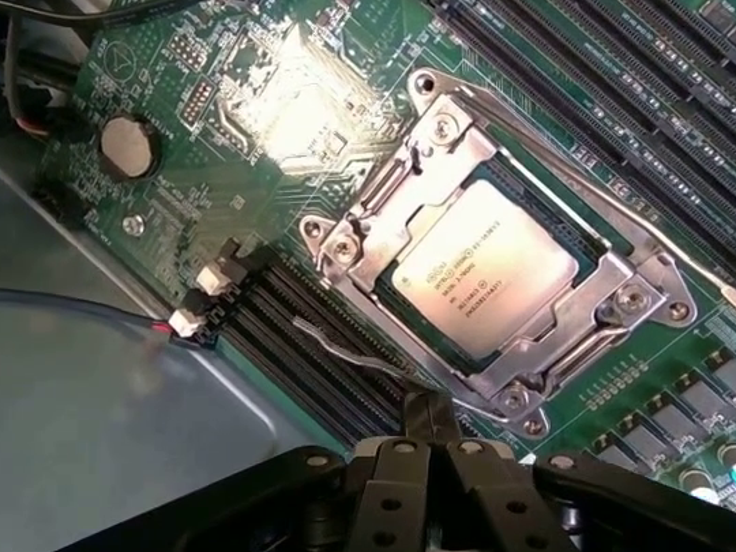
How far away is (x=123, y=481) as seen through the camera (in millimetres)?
145

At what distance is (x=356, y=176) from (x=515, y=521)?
10.9 centimetres

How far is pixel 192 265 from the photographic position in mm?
192

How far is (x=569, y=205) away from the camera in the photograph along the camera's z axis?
0.143 metres

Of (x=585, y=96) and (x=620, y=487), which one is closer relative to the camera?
(x=620, y=487)

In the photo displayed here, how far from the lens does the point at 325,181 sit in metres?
0.167

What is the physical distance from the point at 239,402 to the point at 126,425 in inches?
1.64

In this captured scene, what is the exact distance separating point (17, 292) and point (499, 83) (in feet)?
0.504

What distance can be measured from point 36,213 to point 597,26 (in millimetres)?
192

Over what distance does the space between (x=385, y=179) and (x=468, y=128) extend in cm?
2.8

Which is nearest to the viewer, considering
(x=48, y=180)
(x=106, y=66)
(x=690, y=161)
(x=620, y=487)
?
(x=620, y=487)

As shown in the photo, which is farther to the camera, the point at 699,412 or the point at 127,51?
the point at 127,51

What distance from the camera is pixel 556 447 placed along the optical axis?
0.553 ft

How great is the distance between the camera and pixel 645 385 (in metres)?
0.154

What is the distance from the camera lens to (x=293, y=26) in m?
0.155

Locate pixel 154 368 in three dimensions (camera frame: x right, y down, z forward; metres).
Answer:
(-0.070, 0.031, 0.179)

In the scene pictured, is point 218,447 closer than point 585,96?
No

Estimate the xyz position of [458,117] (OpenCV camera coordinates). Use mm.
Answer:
(24, -42, 143)

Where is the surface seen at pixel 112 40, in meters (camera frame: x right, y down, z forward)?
(-0.083, -0.077, 0.175)

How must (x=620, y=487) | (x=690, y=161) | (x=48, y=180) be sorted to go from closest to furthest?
(x=620, y=487)
(x=690, y=161)
(x=48, y=180)

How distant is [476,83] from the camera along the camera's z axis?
144 millimetres

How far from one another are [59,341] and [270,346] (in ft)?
0.212

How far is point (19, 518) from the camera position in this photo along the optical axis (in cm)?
12.4
